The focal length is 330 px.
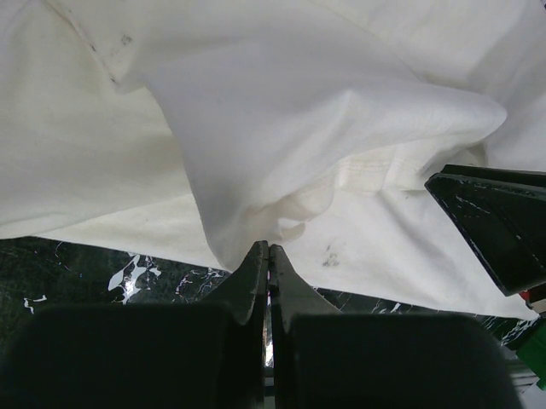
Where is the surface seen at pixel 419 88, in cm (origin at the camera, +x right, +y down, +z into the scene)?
(7.1, -5.9, 16.2)

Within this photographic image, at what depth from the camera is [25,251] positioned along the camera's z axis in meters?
0.170

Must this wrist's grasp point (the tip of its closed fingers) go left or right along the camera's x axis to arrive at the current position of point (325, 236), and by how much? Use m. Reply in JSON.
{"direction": "right", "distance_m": 0.040}

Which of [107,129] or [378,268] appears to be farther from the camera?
[378,268]

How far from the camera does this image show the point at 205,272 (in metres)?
0.223

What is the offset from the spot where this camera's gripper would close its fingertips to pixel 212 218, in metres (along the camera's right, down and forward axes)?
(-0.029, -0.014, 0.015)

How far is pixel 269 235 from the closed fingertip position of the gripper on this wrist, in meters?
0.035

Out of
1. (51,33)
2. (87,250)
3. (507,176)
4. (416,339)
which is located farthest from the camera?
(507,176)

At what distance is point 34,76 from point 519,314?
2.009 feet

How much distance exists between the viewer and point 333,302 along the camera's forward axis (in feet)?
0.969

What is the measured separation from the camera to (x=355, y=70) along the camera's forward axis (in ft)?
0.537

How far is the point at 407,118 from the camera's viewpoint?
15.8 cm

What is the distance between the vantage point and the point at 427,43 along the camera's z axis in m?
0.190

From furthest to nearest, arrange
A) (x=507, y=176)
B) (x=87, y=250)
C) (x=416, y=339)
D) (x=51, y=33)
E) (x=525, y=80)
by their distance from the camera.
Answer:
(x=525, y=80)
(x=507, y=176)
(x=87, y=250)
(x=51, y=33)
(x=416, y=339)

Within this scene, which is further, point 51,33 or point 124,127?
point 124,127

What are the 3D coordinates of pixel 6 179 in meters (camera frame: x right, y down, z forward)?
(-0.121, -0.013, 0.148)

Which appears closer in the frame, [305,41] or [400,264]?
[305,41]

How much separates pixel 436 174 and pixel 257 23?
0.142 meters

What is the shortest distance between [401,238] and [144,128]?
0.211 metres

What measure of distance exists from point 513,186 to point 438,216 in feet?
0.320

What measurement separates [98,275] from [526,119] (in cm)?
33.3

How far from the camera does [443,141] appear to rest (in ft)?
0.673

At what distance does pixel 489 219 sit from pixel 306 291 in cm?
16.0

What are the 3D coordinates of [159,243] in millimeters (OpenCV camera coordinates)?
(-67, 21, 194)

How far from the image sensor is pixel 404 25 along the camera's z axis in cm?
17.3

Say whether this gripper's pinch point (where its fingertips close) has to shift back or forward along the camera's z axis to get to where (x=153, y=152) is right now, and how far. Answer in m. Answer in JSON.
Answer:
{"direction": "forward", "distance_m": 0.020}

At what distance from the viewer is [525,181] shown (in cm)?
20.2
